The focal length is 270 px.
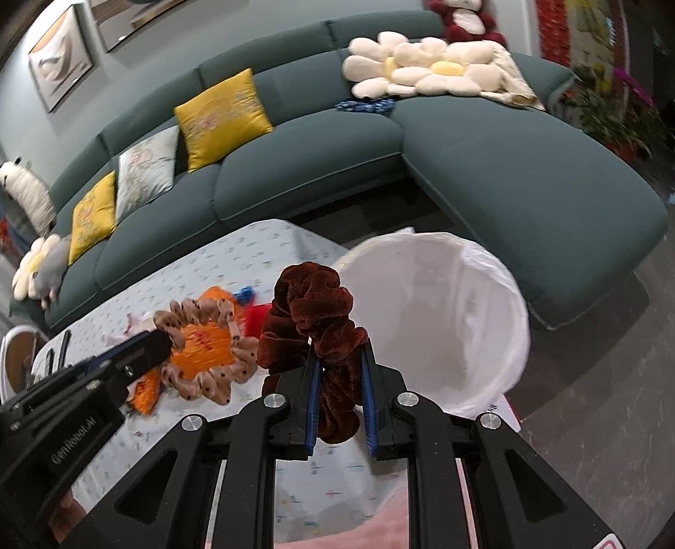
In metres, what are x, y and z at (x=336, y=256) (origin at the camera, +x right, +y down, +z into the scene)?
(-0.003, -0.038, 0.560)

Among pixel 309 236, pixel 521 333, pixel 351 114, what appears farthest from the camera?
pixel 351 114

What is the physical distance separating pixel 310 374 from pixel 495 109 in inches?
41.81

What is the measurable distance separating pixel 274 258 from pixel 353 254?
0.151m

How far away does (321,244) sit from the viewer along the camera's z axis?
0.549 meters

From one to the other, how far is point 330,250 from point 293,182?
1.329ft

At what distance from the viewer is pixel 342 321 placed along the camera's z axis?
10.9 centimetres

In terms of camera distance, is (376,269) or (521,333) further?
(376,269)

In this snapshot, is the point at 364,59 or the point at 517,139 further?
the point at 364,59

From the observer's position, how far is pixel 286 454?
6.5 centimetres

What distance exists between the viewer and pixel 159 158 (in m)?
0.974

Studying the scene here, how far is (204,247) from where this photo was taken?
0.538 m

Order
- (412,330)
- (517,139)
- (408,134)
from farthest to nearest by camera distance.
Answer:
(408,134) > (517,139) > (412,330)

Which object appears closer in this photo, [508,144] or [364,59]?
[508,144]

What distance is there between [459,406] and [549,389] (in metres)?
0.612

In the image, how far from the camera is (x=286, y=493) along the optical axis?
213 mm

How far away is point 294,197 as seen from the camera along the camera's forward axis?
878 mm

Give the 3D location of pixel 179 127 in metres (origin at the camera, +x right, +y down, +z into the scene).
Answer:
(-0.798, -0.747, 1.052)

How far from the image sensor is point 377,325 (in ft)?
1.486

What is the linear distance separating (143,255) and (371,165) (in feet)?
2.991

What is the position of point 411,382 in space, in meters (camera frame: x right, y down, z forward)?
(0.126, 0.184, 0.426)

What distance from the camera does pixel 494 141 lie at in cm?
59.5

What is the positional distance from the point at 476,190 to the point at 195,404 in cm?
67.4
